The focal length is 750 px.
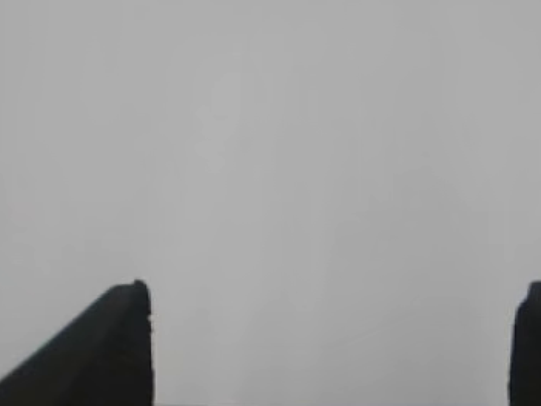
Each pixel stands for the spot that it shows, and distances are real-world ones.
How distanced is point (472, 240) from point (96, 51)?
0.23m

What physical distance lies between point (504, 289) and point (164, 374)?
15.7 centimetres

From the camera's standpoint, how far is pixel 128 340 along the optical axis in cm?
10.9

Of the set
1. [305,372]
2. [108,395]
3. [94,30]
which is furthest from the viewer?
[94,30]

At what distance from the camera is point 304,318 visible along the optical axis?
0.35 m

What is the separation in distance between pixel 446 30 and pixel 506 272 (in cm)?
14.8

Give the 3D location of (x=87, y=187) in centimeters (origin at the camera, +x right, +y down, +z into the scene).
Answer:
(-9.0, -0.8, 38.5)

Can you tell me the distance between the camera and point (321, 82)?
406mm

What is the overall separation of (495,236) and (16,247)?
0.746 ft

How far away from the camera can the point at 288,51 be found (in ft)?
1.37

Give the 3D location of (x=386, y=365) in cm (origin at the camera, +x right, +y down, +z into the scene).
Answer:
(5.1, 7.1, 33.4)

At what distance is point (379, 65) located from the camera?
1.344ft

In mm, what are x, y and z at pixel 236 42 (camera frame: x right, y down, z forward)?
(-19, -90, 423)

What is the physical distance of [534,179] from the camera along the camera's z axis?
37.0cm

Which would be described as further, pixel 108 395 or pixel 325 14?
pixel 325 14

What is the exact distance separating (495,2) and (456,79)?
0.06m

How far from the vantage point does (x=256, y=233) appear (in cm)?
36.7

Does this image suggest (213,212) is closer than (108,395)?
No

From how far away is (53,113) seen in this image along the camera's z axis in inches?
16.01

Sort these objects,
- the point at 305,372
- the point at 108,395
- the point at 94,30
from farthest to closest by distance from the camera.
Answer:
the point at 94,30
the point at 305,372
the point at 108,395

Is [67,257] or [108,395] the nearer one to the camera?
[108,395]

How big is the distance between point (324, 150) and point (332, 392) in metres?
0.12

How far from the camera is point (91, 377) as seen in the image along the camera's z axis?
96mm
